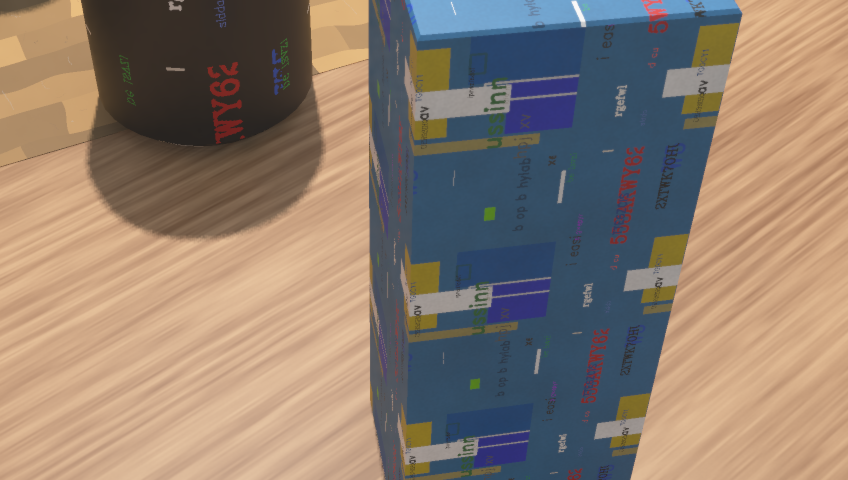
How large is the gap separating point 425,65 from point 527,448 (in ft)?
0.450

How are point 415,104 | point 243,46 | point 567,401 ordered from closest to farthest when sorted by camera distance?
point 415,104
point 567,401
point 243,46

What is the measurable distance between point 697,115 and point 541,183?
3.6 centimetres

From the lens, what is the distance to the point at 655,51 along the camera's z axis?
26.1cm

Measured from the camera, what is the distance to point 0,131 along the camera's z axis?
52.1 centimetres

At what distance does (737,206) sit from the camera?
19.74 inches

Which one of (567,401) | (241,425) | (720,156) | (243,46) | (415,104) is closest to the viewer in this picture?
(415,104)

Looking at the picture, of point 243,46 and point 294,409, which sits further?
point 243,46

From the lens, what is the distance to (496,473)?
35.6cm

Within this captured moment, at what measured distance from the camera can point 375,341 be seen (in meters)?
0.389

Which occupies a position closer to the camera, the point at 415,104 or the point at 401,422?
the point at 415,104

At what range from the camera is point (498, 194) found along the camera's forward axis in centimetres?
28.1

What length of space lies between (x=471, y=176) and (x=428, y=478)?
0.362 ft

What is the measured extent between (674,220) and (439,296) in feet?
0.188

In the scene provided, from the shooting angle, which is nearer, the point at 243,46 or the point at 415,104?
the point at 415,104

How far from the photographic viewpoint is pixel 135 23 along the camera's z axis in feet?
1.549

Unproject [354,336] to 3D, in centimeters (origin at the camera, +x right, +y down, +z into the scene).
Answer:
(-2.4, 3.4, 44.8)

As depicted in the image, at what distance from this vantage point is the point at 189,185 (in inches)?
19.75

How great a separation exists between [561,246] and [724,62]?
58 mm

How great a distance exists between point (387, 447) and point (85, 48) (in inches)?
10.50

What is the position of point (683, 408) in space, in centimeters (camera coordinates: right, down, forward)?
(8.7, 5.6, 42.9)

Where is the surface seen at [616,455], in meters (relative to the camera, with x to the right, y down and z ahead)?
(0.054, 0.061, 0.361)

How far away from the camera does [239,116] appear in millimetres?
505
